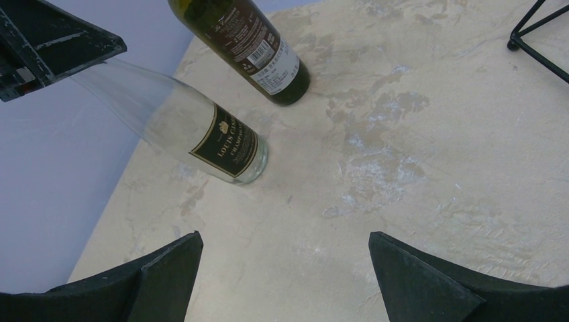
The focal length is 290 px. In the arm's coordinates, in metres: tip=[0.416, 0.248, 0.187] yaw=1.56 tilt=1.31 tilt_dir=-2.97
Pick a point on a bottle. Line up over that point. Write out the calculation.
Bottle: pixel (174, 117)
Going straight down, the gripper lands at: (388, 278)
Gap right in the picture: about -0.149 m
Gap up in the picture: about 0.153 m
Picture right, in the arm's axes = (cos(yaw), sin(yaw)) = (cos(1.56), sin(1.56)) = (0.011, 1.000)
Picture up, in the arm's axes = (-sin(yaw), cos(yaw)) = (-1.000, 0.011)
Move = gap right * picture right + gap up * picture up = -0.149 * (0.011, 1.000) + 0.153 * (-1.000, 0.011) = (-0.155, -0.147) m
Target = tip + move = (0.416, 0.248) + (-0.155, -0.147) = (0.261, 0.101) m
Length of the move = sqrt((-0.155)^2 + (-0.147)^2) = 0.214 m
Already lined up (within 0.02 m)? 0.214 >= 0.02, so no
